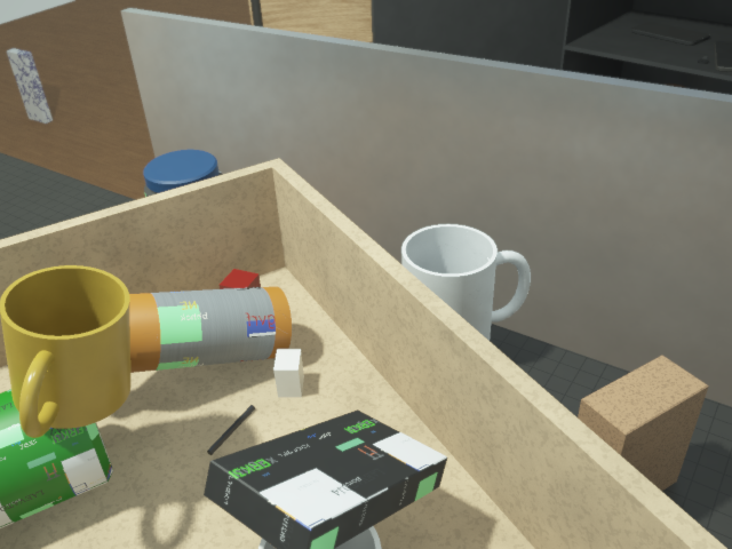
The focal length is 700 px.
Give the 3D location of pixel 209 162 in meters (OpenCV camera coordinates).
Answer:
(-0.153, -0.109, 0.678)

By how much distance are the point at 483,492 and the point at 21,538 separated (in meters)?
0.326

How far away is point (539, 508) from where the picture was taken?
1.450 ft

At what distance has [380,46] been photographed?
93.8 centimetres

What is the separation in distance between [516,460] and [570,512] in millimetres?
47

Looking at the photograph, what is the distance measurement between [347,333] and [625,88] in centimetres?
42.0

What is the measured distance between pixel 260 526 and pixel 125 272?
14.29 inches

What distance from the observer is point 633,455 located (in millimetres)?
443

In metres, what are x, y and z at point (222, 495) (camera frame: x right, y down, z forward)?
(-0.076, 0.117, 0.367)

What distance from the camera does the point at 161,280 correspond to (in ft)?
2.195

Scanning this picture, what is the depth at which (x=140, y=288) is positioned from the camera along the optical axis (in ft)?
2.168

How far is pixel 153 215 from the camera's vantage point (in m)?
0.631

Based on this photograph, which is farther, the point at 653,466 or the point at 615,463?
the point at 653,466

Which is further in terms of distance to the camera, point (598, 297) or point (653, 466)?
point (598, 297)

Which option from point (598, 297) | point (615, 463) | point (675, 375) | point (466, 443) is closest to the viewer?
point (615, 463)

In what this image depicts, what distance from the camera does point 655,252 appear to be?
0.864 meters

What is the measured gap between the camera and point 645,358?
0.950m
